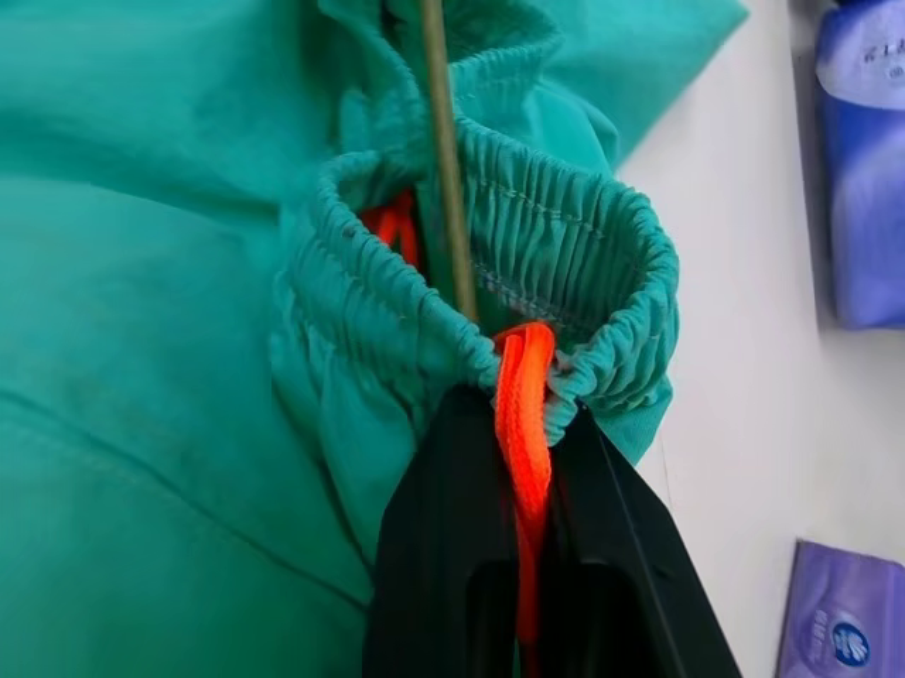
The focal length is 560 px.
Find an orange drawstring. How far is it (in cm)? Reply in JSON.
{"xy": [529, 345], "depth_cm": 7.2}
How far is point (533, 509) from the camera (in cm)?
6.4
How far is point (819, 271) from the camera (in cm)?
43.1
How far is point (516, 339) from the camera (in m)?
0.073
